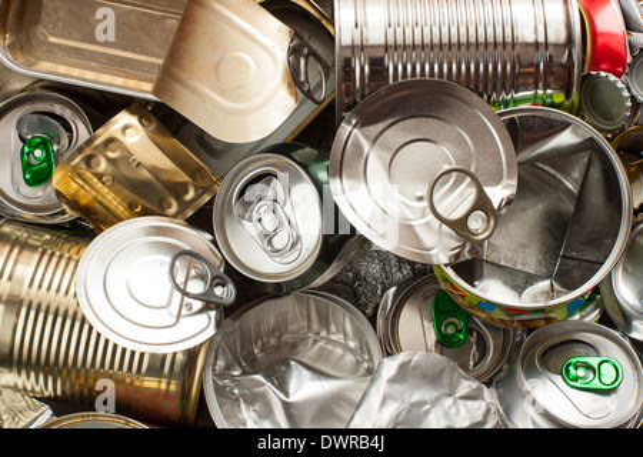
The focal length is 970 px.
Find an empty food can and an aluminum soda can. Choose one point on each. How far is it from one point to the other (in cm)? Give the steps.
Empty food can: at (549, 224), depth ≈ 42.3 cm
Aluminum soda can: at (282, 220), depth ≈ 40.3 cm
Difference across the image ≈ 11.5 cm
Depth difference = 42.3 - 40.3 = 2.0 cm
Straight-line distance = sqrt(difference across the image^2 + depth difference^2) = sqrt(11.5^2 + 2.0^2) = 11.7 cm
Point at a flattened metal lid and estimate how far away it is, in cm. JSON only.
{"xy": [413, 160], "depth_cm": 39.5}
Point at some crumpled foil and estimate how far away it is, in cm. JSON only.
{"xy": [426, 396], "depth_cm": 39.2}
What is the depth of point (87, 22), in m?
0.433
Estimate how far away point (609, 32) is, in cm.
40.9
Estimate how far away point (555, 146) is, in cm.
40.8
